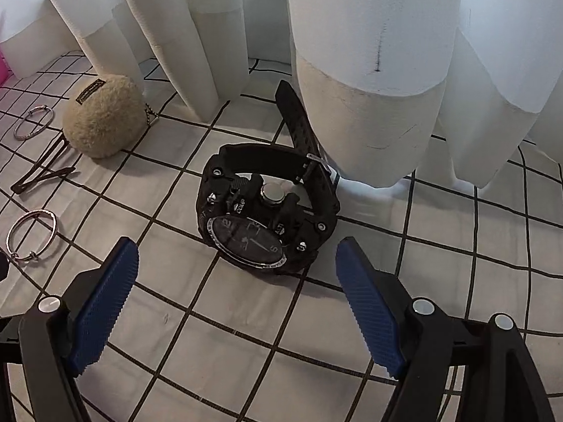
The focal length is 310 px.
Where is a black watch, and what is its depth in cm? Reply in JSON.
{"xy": [268, 213], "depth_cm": 12.3}
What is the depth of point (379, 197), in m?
0.169
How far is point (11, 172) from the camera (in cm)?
23.3
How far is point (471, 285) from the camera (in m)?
0.126
